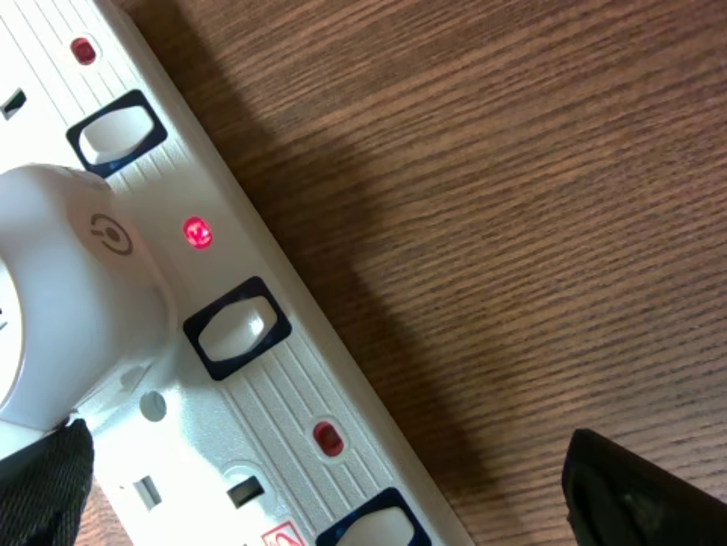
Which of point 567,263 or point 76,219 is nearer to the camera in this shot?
point 76,219

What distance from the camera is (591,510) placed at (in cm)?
8.9

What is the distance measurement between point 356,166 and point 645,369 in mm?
79

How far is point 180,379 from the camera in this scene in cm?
10.6

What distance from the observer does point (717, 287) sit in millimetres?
107

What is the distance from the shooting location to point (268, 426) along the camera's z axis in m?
0.105

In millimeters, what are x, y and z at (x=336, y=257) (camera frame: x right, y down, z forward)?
(-7, -4, 123)

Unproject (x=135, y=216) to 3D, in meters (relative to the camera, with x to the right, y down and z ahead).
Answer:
(-0.052, -0.013, 0.108)

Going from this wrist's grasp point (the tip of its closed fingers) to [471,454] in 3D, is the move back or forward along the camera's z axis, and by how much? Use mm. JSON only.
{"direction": "forward", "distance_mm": 25}

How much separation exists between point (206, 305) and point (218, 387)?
0.059ft

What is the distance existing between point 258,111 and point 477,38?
56mm

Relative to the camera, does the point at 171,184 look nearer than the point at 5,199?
No

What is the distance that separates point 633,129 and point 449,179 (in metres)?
0.040

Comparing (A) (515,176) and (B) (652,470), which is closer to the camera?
(B) (652,470)

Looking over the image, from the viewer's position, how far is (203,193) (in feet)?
0.353

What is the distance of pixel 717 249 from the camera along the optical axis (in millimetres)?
107

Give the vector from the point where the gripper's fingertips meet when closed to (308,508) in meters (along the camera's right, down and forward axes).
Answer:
(-0.005, 0.015, 0.009)

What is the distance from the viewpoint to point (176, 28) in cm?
12.9

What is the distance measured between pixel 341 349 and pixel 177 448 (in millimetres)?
43

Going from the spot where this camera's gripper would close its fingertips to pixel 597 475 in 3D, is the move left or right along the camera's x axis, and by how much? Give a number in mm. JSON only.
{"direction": "right", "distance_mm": 47}

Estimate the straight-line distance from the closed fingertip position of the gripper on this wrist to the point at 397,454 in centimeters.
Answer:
2.0

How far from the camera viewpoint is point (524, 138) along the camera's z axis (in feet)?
0.370

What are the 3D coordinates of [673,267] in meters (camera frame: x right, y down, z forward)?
(0.065, -0.001, 0.108)

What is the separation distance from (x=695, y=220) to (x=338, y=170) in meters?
0.078

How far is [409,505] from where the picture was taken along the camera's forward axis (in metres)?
0.103
